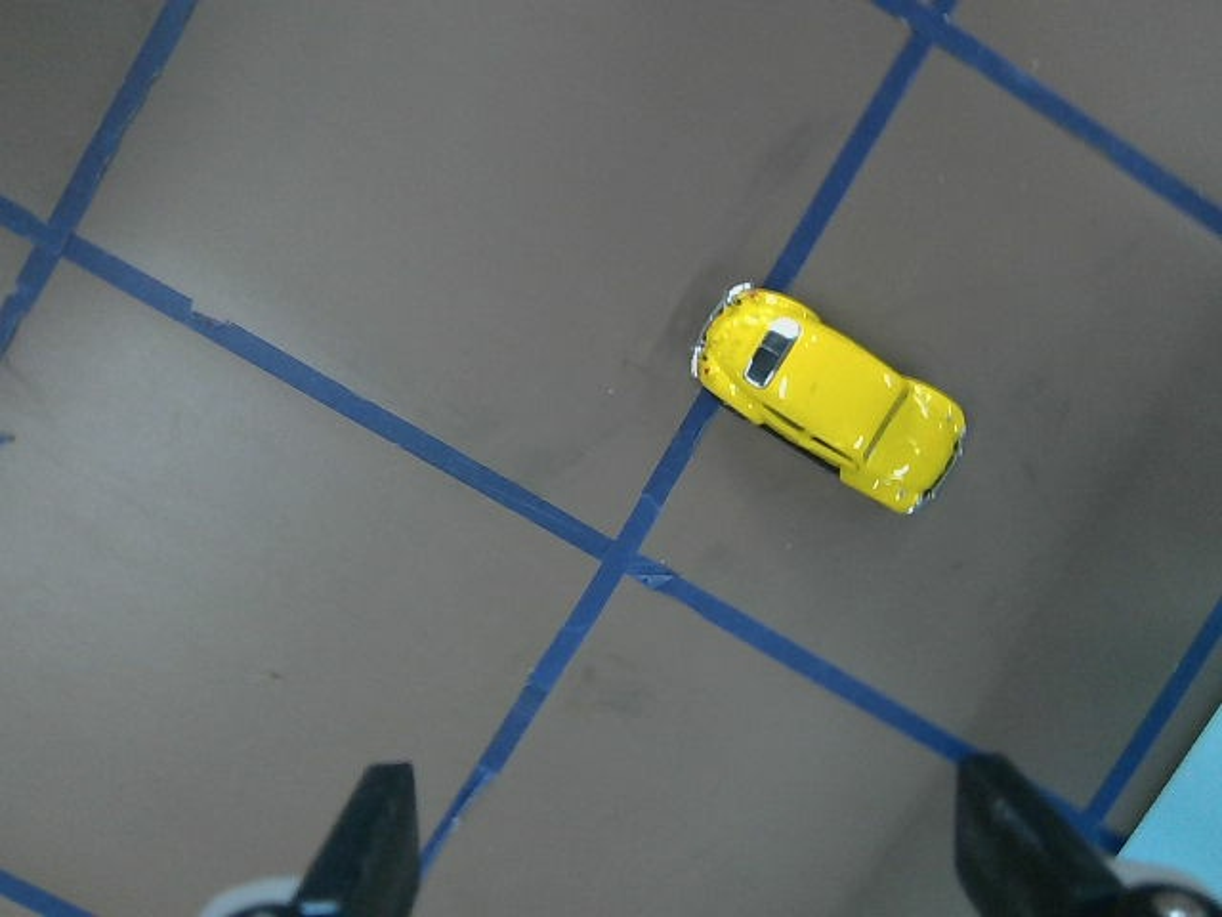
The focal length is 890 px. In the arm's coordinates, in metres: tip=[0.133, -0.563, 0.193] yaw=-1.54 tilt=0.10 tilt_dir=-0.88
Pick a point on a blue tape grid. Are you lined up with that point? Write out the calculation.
Blue tape grid: at (52, 237)
Spot straight below the gripper: (606, 579)
Offset right in the picture ≈ -0.205 m
Offset up in the picture ≈ 0.137 m
Picture right, in the arm's axes = (cos(yaw), sin(yaw)) = (cos(-1.54), sin(-1.54)) = (0.031, -1.000)
Picture up, in the arm's axes = (-sin(yaw), cos(yaw)) = (1.000, 0.031)
Move = offset right * picture right + offset up * picture up = -0.205 * (0.031, -1.000) + 0.137 * (1.000, 0.031) = (0.131, 0.209) m
New position = tip + move = (0.133, -0.563) + (0.131, 0.209) = (0.264, -0.354) m
Length of the move = sqrt(0.131^2 + 0.209^2) = 0.247 m
Lined up (within 0.02 m)? 0.247 >= 0.02, so no
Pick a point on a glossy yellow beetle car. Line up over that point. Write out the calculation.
Glossy yellow beetle car: at (787, 371)
Spot straight below the gripper: (606, 579)
Offset right in the picture ≈ 0.065 m
Offset up in the picture ≈ 0.081 m
Picture right, in the arm's axes = (cos(yaw), sin(yaw)) = (cos(-1.54), sin(-1.54)) = (0.031, -1.000)
Picture up, in the arm's axes = (-sin(yaw), cos(yaw)) = (1.000, 0.031)
Move = offset right * picture right + offset up * picture up = 0.065 * (0.031, -1.000) + 0.081 * (1.000, 0.031) = (0.083, -0.062) m
New position = tip + move = (0.133, -0.563) + (0.083, -0.062) = (0.216, -0.625) m
Length of the move = sqrt(0.083^2 + (-0.062)^2) = 0.104 m
Already lined up (within 0.02 m)? 0.104 >= 0.02, so no
